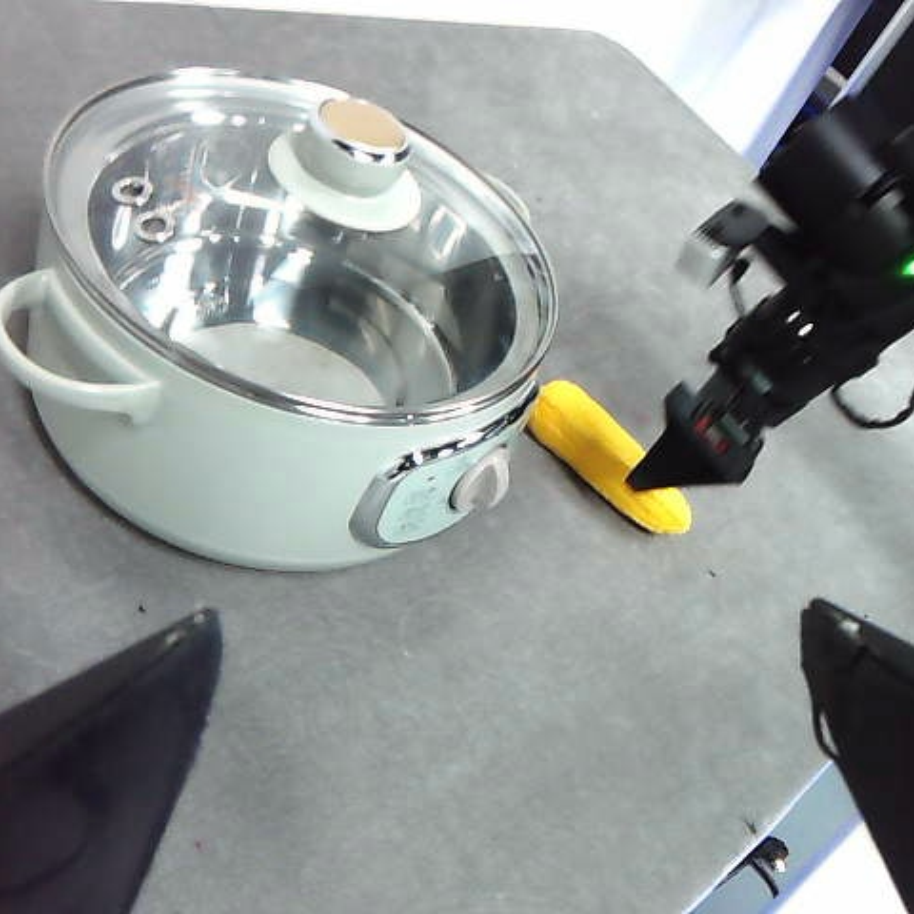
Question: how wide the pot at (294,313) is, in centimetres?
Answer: 21.8 centimetres

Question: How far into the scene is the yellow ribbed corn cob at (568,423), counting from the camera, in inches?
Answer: 22.3 inches

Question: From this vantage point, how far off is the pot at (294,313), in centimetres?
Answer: 52.7 centimetres

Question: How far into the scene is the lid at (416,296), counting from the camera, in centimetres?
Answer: 51.6 centimetres

